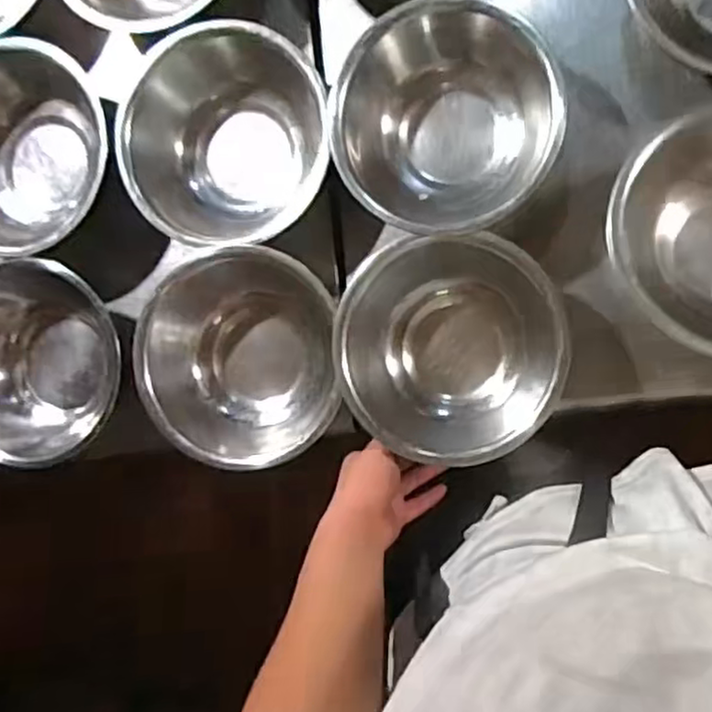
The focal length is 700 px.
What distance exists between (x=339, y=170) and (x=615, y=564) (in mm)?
400

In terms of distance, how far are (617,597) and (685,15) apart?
19.63 inches

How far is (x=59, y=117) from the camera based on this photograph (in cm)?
77.7

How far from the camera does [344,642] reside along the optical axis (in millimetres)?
471

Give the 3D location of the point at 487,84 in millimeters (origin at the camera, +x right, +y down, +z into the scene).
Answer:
(118, -231, 604)

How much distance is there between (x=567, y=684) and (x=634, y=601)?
0.08 metres

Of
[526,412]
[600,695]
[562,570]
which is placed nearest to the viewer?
[600,695]

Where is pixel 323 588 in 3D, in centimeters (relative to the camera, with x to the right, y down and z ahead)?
(-2.0, 17.2, 50.9)

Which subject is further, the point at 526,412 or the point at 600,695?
the point at 526,412

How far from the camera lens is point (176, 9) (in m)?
0.74

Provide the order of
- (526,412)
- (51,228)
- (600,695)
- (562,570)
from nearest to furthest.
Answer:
1. (600,695)
2. (562,570)
3. (526,412)
4. (51,228)

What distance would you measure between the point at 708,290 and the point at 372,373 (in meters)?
0.29

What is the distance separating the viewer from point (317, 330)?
25.86 inches

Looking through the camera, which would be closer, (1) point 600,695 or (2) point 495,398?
(1) point 600,695

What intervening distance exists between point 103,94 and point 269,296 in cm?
25.2

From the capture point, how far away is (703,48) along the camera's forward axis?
0.58 meters

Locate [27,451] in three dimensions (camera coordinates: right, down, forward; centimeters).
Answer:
(-30.5, 9.5, 70.8)

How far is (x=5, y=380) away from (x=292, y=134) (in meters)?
0.38

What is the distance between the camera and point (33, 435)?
71.0 centimetres

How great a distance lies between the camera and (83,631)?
4.634 feet

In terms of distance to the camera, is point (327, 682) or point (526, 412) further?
point (526, 412)

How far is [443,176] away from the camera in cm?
63.4

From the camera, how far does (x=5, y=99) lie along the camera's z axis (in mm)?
756
